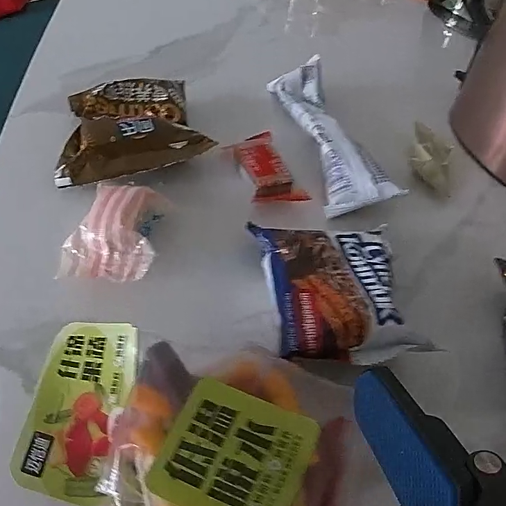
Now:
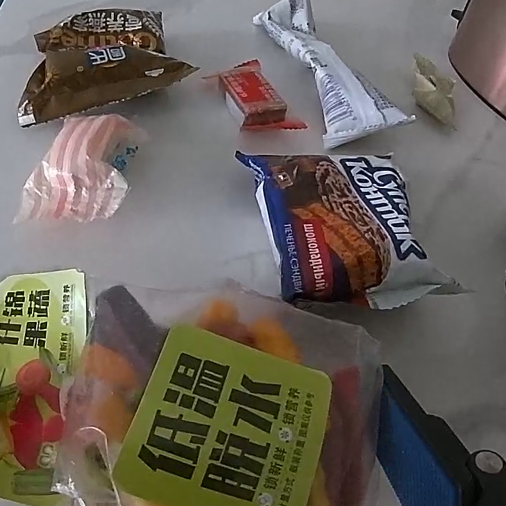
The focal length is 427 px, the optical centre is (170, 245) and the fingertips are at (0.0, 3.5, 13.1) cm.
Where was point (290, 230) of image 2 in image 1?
[289, 298]
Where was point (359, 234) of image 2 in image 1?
[346, 303]
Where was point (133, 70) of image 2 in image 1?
[159, 141]
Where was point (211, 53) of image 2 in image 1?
[229, 118]
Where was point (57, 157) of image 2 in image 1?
[93, 223]
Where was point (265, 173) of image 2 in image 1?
[271, 246]
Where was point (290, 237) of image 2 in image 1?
[289, 304]
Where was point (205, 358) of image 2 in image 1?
[221, 403]
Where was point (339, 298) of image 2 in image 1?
[327, 356]
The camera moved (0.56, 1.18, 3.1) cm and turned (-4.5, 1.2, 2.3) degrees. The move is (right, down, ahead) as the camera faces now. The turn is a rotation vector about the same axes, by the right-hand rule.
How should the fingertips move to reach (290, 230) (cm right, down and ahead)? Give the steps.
Same point in image 1: (289, 298)
Lens distortion: too large to triangulate
Depth by eye ≈ 14.2 cm
Right of the camera = (x − centre x) × depth ÷ focal length = (290 − 170) × 14.2 ÷ 427 = 4.0 cm
Down from the camera = (y − centre y) × depth ÷ focal length = (230 − 245) × 14.2 ÷ 427 = -0.5 cm
Offset = (right, down, depth) − fingertips = (4.0, -0.5, 14.2) − (0.0, 3.5, 13.1) = (4.0, -4.0, 1.1) cm
Between the fingers? no
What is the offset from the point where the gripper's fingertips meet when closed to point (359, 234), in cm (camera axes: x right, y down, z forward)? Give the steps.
Same point in image 1: (346, 303)
Lens distortion: too large to triangulate
Depth by eye ≈ 13.4 cm
Right of the camera ≈ 6.4 cm
Down from the camera ≈ -0.4 cm
Offset = (right, down, depth) − fingertips = (6.4, -0.4, 13.4) − (0.0, 3.5, 13.1) = (6.4, -3.9, 0.3) cm
Between the fingers? no
